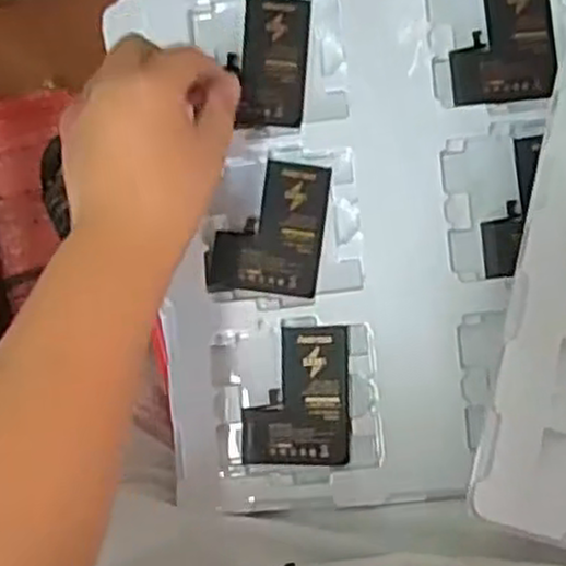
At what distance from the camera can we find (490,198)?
18.87 inches

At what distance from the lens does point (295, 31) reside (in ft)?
1.626

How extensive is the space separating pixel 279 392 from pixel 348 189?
0.124m

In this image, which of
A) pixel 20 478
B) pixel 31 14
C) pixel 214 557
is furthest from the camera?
pixel 31 14

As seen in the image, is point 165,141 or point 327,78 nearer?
point 165,141

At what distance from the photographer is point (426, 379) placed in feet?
1.539

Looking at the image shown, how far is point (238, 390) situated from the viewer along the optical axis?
0.478m

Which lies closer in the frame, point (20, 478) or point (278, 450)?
point (20, 478)

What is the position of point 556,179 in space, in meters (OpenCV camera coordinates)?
(0.142, -0.054, 0.437)

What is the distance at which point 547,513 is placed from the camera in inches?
15.58

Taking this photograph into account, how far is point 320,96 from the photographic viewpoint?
492 millimetres

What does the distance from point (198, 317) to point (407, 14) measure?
0.213 metres

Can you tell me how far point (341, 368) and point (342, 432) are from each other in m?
0.036

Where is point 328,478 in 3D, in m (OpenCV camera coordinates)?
(0.025, 0.110, 0.472)

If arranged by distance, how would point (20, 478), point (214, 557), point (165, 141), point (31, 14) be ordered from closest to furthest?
point (20, 478) < point (165, 141) < point (214, 557) < point (31, 14)

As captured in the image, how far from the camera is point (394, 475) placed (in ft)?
1.527

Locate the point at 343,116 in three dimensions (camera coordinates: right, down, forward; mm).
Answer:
(35, -97, 488)

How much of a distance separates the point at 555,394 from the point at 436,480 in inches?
3.56

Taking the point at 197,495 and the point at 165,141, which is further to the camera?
the point at 197,495

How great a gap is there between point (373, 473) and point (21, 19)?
61.4cm

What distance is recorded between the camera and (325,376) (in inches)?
18.69

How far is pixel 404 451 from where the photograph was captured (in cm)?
46.7

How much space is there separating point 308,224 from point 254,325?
66 millimetres
